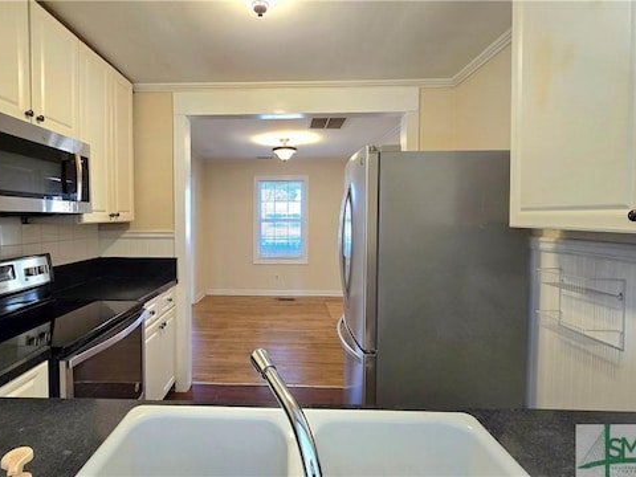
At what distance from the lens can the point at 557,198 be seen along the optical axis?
114 cm

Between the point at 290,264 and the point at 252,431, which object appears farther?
the point at 290,264

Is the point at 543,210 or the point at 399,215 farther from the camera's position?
the point at 399,215

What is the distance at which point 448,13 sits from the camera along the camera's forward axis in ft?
6.06

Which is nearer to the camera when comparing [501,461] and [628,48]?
[501,461]

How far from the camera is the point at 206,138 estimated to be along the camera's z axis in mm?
4478

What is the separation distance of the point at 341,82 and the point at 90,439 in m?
2.54

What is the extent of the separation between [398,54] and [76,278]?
2464 millimetres

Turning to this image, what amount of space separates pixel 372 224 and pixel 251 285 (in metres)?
5.05

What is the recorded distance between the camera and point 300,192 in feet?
21.4

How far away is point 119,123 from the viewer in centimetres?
239

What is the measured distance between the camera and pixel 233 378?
307 cm

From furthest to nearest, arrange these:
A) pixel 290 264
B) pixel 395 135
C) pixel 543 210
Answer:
pixel 290 264 > pixel 395 135 > pixel 543 210

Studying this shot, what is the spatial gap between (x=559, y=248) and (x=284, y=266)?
5187 millimetres

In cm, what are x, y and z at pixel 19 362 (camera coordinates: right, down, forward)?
(-89, 37, 103)

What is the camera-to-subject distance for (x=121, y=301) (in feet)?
6.28

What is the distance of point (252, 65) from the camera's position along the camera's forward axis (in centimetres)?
235

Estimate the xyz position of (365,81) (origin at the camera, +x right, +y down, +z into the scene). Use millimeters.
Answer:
(312, -1089, 2671)

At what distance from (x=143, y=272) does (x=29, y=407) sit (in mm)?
2035

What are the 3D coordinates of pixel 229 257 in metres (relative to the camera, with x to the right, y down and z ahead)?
(-1.55, 0.33, 6.43)

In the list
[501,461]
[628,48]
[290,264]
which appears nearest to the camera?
[501,461]

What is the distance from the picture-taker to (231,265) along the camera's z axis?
6.44 m

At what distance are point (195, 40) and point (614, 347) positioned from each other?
227 centimetres
